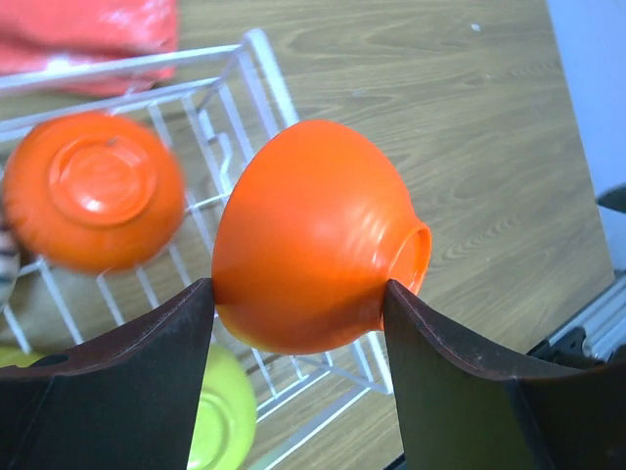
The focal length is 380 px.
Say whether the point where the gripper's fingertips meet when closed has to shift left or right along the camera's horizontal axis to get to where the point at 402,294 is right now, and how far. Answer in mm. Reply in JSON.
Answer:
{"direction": "right", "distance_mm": 34}

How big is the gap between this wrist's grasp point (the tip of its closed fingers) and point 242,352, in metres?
0.227

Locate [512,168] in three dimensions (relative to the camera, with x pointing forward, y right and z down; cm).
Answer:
(57.5, 29.7, -10.7)

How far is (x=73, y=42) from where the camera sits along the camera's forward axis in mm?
265

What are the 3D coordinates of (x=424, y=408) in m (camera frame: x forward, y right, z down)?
(0.090, 0.026, 0.040)

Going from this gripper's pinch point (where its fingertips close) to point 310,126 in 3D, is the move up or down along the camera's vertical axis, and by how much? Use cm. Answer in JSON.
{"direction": "up", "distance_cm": 6.4}

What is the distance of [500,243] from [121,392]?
0.561 meters

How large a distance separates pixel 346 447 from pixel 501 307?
29.5 cm

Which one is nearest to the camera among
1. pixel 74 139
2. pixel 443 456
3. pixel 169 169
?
pixel 443 456

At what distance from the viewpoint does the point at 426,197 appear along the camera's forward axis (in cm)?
48.2

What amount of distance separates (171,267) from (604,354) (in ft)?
2.417

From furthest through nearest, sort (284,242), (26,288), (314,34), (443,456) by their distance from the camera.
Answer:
(314,34) → (26,288) → (284,242) → (443,456)

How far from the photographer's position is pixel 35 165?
0.669 ft

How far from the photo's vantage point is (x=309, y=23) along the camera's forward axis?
416mm

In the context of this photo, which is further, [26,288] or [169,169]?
[26,288]

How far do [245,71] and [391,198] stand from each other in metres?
0.166

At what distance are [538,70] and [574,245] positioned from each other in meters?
0.301

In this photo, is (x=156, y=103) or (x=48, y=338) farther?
(x=156, y=103)

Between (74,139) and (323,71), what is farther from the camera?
(323,71)

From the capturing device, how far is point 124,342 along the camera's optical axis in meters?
0.086

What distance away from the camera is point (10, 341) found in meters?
0.269

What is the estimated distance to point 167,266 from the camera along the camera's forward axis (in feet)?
1.066

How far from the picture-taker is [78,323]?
29.0 cm

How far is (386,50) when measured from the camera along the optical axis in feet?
1.541

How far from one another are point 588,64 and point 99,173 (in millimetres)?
813

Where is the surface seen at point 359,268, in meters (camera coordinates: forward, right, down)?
(0.138, 0.016, 0.010)

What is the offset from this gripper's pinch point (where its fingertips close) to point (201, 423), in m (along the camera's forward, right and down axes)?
(0.075, -0.061, 0.090)
